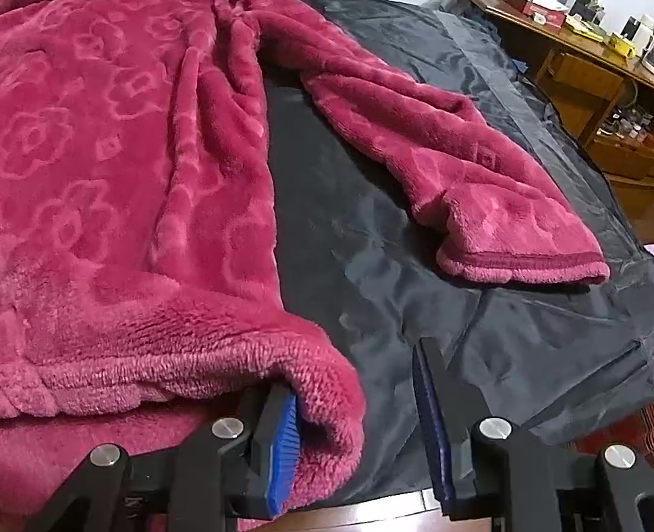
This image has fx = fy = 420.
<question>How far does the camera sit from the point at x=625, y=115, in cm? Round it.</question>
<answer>about 160 cm</answer>
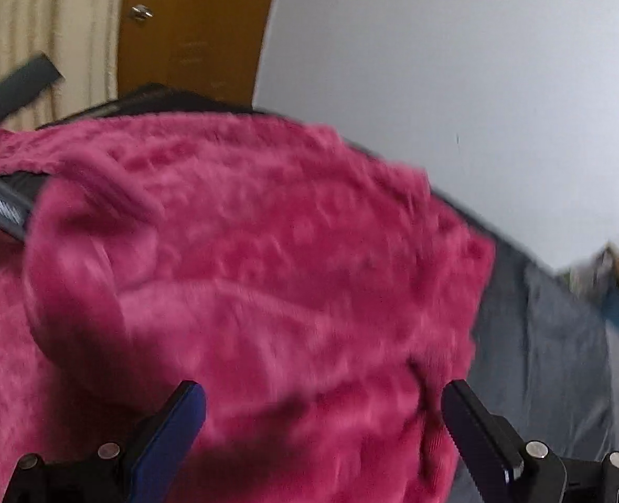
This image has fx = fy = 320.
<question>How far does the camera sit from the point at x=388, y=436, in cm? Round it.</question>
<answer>about 18 cm</answer>
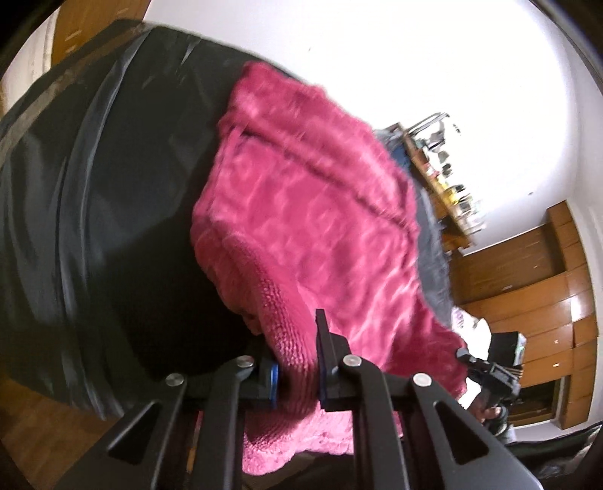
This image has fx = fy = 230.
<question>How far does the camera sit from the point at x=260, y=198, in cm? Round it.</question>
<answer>about 29 cm</answer>
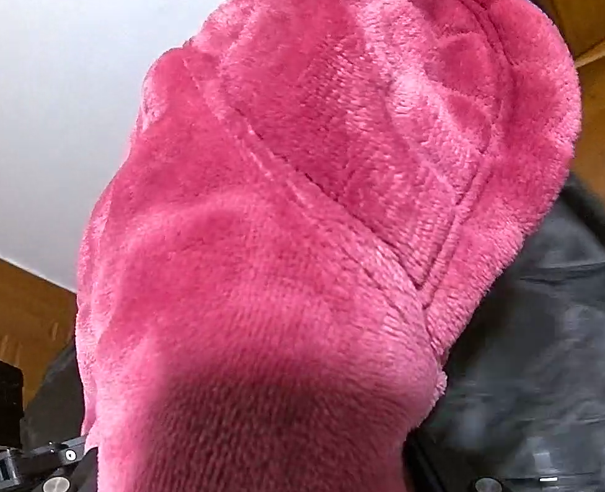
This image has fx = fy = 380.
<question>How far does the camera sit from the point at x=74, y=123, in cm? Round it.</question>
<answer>about 134 cm</answer>
